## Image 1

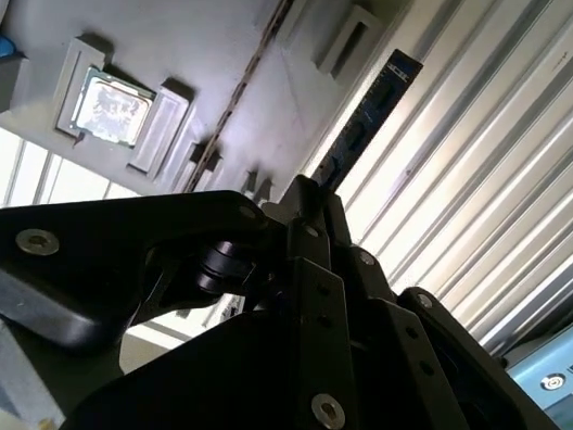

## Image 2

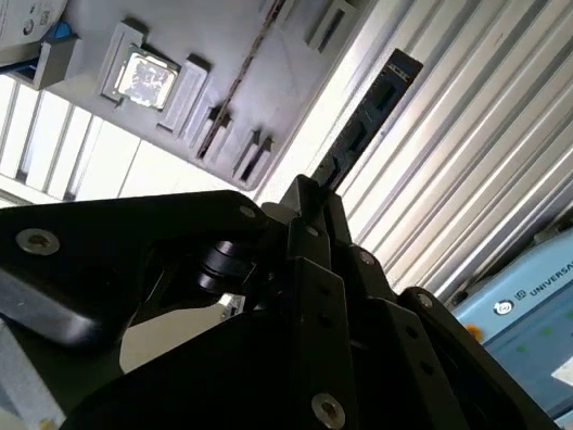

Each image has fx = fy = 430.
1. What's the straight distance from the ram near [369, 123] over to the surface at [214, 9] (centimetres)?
19.6
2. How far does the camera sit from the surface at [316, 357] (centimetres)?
7.1
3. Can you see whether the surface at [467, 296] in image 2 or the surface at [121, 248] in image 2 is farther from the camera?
surface at [467, 296] in image 2
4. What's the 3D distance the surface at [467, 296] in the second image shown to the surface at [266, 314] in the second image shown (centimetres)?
35.3
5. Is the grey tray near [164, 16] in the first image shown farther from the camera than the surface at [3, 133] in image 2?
No
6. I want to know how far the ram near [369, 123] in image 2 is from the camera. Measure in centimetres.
14.0
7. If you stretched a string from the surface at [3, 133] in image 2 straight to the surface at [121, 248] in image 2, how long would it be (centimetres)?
32.3
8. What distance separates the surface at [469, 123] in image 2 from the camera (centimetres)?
33.1
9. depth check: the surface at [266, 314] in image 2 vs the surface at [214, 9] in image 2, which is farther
surface at [214, 9] in image 2
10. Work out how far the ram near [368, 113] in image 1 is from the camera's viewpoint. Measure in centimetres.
14.1
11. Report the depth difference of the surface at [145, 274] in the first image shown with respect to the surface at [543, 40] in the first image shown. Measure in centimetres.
-14.1
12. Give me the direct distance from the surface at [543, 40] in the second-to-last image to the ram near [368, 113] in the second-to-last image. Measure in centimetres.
15.6
